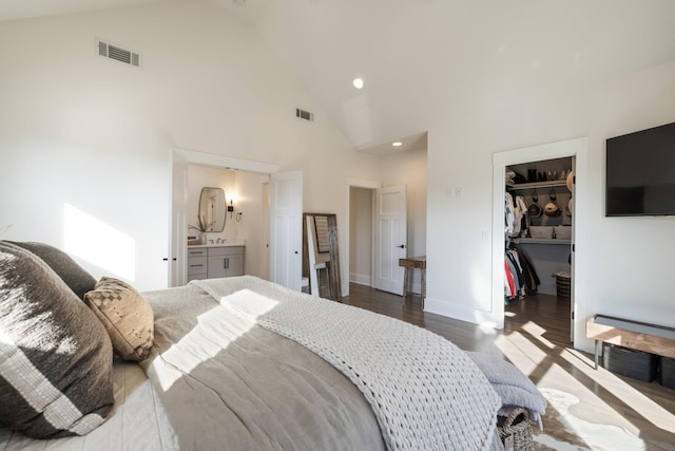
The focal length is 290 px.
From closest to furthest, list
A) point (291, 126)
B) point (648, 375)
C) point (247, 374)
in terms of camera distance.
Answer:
point (247, 374) → point (648, 375) → point (291, 126)

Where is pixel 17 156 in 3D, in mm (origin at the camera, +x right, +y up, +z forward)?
(-2850, 610, 2621)

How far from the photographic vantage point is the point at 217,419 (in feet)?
2.37

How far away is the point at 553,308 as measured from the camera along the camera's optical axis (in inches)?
177

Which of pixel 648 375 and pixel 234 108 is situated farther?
pixel 234 108

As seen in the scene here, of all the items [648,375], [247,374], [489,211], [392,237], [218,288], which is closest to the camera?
[247,374]

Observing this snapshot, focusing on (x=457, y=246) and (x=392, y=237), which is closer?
(x=457, y=246)

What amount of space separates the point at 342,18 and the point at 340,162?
2.19 metres

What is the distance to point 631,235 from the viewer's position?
272 cm

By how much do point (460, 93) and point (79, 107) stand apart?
4.20m

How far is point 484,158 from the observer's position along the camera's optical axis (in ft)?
12.4

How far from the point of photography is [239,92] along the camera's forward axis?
13.3ft

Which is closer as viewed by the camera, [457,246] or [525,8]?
[525,8]

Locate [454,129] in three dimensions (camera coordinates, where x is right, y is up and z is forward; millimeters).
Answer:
(1616, 1331, 4082)

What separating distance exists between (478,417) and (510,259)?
461 cm

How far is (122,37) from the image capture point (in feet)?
10.2

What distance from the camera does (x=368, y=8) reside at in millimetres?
3334

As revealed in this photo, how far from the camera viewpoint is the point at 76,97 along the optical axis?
288 centimetres

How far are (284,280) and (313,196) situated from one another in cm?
144

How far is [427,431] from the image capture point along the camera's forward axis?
905 millimetres

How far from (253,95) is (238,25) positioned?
2.96 ft

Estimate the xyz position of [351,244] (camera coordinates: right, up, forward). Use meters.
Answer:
(0.32, -0.43, 6.68)

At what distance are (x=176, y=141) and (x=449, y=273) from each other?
12.8ft
